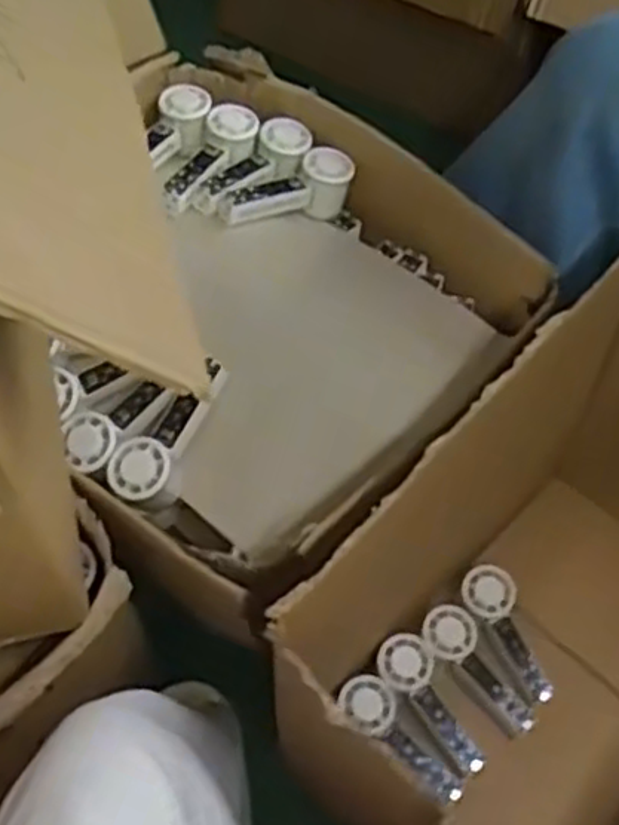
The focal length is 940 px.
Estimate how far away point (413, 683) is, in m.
0.947
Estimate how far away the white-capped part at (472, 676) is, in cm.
98.2
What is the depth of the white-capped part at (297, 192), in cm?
101.2
